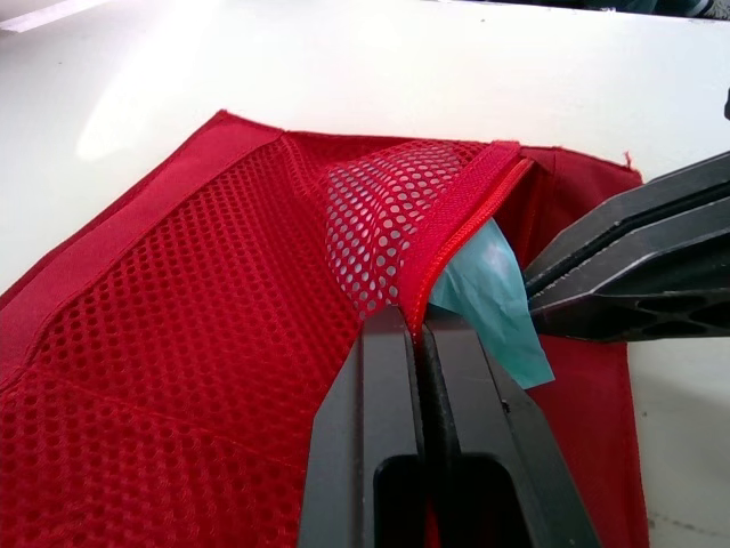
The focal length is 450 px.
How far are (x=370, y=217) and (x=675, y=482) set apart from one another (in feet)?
0.341

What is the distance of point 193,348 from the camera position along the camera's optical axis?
12.2 centimetres

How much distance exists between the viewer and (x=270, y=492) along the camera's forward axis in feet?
0.320

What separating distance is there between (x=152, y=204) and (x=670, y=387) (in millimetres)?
188

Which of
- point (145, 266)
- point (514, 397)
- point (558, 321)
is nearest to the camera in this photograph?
point (514, 397)

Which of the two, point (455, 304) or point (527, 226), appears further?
point (527, 226)

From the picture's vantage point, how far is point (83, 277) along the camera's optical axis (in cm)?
14.0

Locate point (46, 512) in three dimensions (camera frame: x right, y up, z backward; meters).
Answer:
(-0.069, -0.051, -0.095)

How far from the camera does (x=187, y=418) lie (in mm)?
108

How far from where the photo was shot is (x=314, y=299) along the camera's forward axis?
0.136 metres

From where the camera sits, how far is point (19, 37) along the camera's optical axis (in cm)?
37.3

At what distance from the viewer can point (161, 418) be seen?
0.105 m

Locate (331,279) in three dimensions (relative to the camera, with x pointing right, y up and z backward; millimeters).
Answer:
(-11, -1, -141)

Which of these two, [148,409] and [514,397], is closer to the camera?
[514,397]

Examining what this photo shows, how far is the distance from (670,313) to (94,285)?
0.154 meters

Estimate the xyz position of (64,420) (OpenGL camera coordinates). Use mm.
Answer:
(-74, -35, -108)

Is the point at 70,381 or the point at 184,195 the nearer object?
the point at 70,381

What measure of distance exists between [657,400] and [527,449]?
9.2 centimetres

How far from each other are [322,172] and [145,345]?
0.101m

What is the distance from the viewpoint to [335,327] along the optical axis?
128 millimetres

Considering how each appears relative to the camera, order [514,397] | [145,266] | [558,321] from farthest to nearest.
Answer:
1. [145,266]
2. [558,321]
3. [514,397]

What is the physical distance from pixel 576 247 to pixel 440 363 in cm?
5.7

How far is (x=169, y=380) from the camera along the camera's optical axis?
0.379 ft
